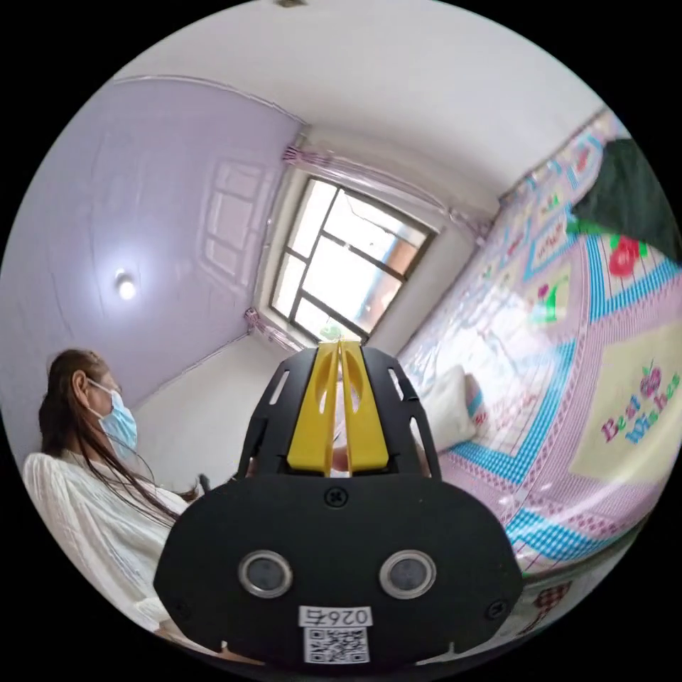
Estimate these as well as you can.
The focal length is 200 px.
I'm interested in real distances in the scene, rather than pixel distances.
Operator: For the log: distance between the spot at pixel x=504, y=293 and the spot at pixel x=327, y=293?
Robot: Approx. 2.40 metres.
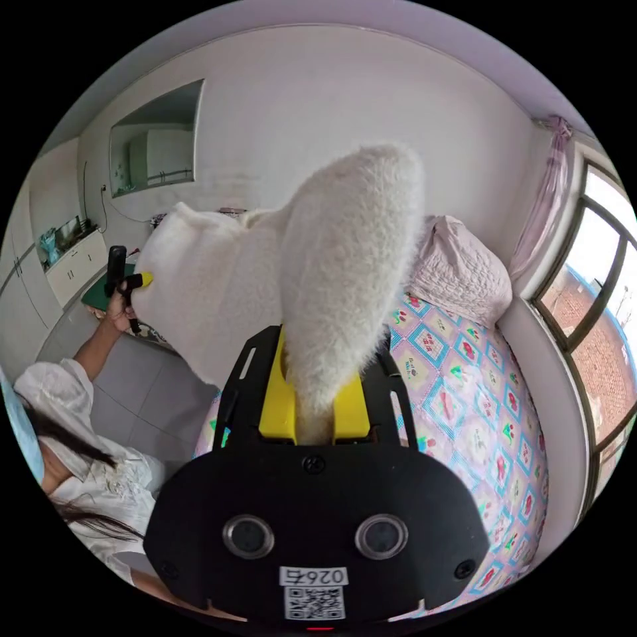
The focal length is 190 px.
Operator: For the log: distance between the spot at pixel x=454, y=321 and the spot at pixel x=475, y=359?
Robot: Approx. 0.34 metres.
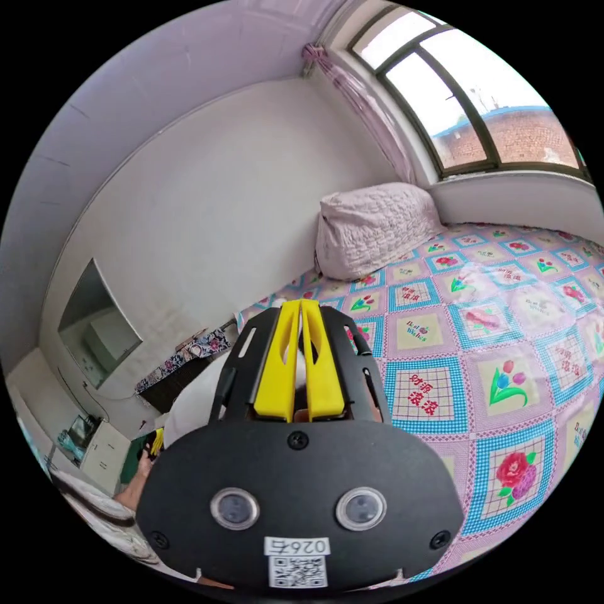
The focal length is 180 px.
Operator: For the log: distance between the spot at pixel x=313, y=180 and the spot at pixel x=241, y=250?
Robot: Approx. 0.94 metres.
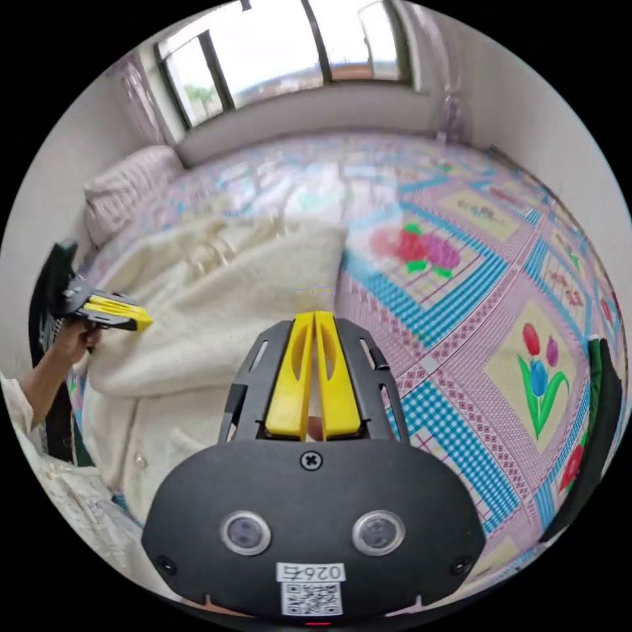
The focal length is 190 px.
Operator: For the log: distance between the spot at pixel x=445, y=308 and the spot at pixel x=286, y=253?
Robot: Approx. 0.22 metres.
